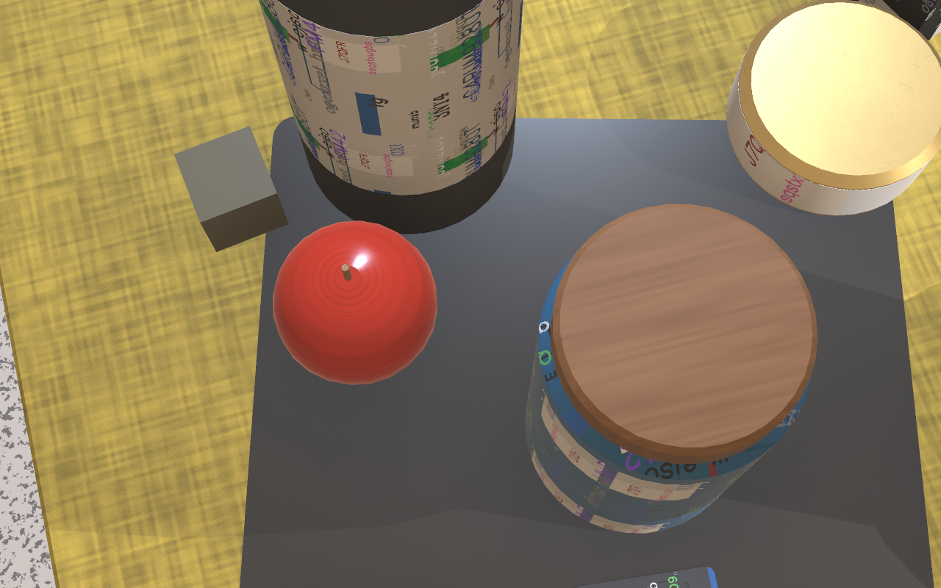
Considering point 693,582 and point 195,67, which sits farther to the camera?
point 195,67

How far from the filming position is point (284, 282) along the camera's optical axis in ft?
1.477

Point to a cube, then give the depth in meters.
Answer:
(231, 189), 0.480 meters

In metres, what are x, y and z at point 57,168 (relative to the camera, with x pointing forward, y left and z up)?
(0.518, 0.173, 0.053)

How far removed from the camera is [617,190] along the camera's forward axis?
51.3 cm

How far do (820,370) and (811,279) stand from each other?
0.038 m

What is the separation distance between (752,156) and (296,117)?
0.183m

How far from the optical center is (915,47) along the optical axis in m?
0.495

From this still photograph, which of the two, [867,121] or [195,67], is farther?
[195,67]

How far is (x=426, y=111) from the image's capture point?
1.340 ft

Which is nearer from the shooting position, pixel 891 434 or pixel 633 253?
pixel 633 253

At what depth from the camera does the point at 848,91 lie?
48.9 cm

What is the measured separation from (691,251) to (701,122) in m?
0.177

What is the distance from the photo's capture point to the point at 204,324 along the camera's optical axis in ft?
1.626

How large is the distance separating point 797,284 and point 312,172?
229mm

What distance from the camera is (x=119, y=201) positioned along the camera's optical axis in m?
0.513

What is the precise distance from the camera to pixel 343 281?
1.444ft

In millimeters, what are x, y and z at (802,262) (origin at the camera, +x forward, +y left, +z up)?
(503, -135, 13)
